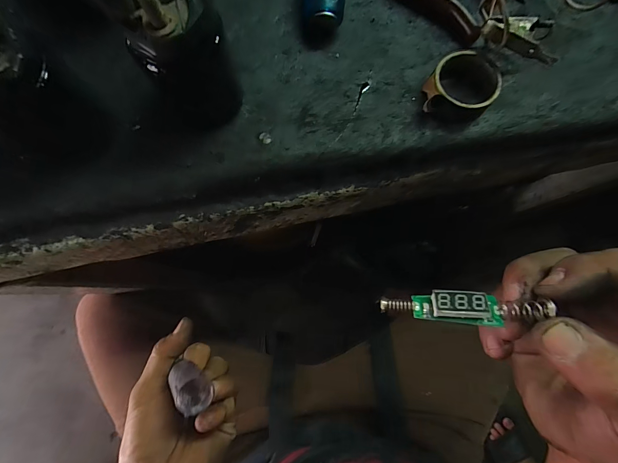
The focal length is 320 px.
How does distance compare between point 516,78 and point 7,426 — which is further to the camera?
point 7,426

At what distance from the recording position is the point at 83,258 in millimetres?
249

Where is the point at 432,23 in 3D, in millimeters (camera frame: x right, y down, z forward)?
(90, -151, 232)

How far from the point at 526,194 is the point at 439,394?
434 mm

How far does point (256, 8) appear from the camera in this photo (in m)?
0.234

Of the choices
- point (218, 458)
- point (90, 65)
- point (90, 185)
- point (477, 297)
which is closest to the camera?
point (477, 297)

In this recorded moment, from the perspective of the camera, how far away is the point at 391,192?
0.838ft

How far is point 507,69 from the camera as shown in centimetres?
22.6

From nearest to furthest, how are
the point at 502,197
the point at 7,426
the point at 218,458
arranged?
the point at 218,458 < the point at 502,197 < the point at 7,426

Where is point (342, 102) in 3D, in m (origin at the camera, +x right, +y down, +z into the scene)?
(0.023, -0.089, 0.221)

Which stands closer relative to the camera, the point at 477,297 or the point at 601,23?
the point at 477,297

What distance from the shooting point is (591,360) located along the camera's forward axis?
0.122m

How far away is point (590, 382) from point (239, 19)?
0.287 m

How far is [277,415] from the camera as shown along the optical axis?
1.260 feet

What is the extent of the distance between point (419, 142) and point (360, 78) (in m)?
0.062

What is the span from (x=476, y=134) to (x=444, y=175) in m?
0.040

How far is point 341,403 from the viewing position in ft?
1.328

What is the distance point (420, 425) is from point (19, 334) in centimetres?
125.6

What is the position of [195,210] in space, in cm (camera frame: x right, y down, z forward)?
(-8.0, -1.5, 22.8)

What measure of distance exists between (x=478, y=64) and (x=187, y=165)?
0.206 meters

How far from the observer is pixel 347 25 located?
232mm

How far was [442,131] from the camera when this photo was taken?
21.7cm

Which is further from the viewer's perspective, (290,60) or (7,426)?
(7,426)
